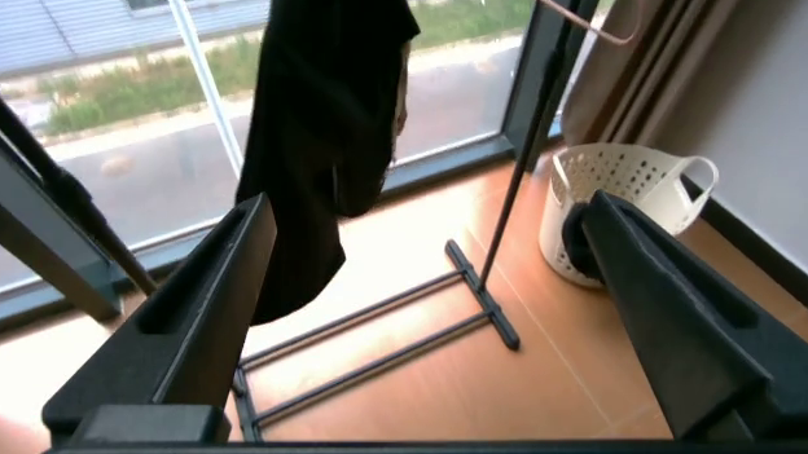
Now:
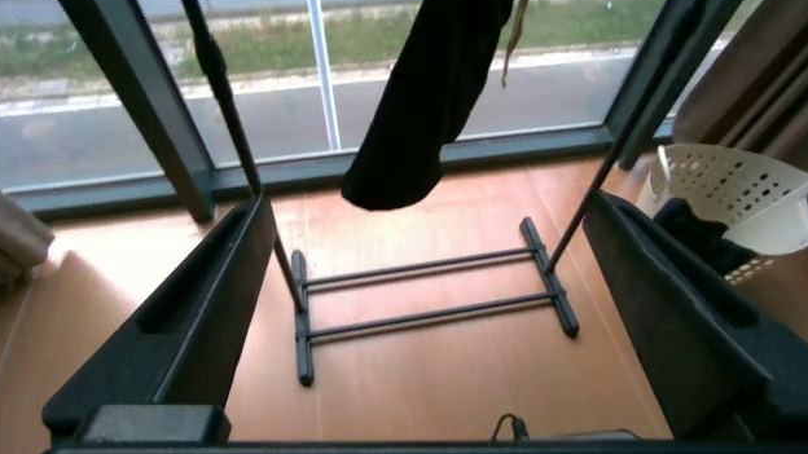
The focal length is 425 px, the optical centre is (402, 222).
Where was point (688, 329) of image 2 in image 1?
on the gripper
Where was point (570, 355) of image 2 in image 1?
[517, 369]
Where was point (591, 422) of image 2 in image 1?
[548, 431]
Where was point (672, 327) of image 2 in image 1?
on the gripper
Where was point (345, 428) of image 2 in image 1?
out of view
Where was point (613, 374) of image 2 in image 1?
[558, 377]
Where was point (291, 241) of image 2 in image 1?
hidden
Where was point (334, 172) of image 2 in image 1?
hidden
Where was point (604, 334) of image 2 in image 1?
[542, 340]
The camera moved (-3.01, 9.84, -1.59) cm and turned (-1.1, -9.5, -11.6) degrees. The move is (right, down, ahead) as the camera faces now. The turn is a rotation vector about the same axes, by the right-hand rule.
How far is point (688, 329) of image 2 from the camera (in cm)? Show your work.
Same point in image 1: it moves with the camera, so can't triangulate
Estimated depth ≈ 14.9 cm
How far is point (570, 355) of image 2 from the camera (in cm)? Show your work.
Same point in image 1: (517, 369)
Lens distortion: small
Corrected for the turn = (517, 369) rotated by (1.1, 9.5, 11.6) degrees = (562, 396)
Disparity in y = 396 - 355 = 41 px
Pixels from centre = 396 - 222 = 174 px
Depth = (focal length * move down - pixels from centre * move ahead) / disparity = (425 * 9.84 - 174 * (-1.59)) / 41 = (4182 - (-276.66)) / 41 = 4458.66 / 41 = 108.7 cm
